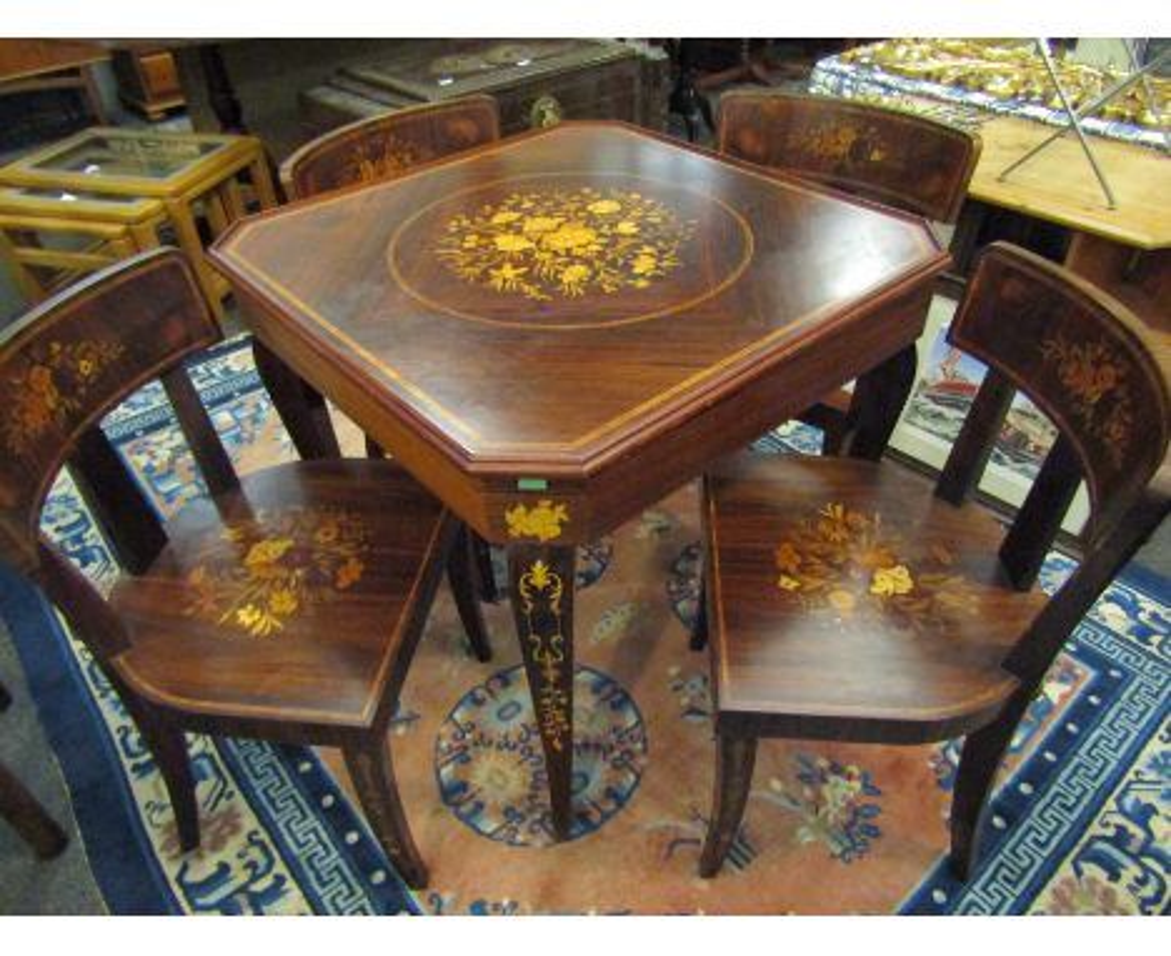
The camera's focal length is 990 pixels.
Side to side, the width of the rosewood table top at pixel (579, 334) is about 0.84 m.
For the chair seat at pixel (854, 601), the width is 0.44 m.
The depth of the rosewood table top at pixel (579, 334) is 1.20 m.
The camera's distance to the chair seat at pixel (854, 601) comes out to 1.29 m.
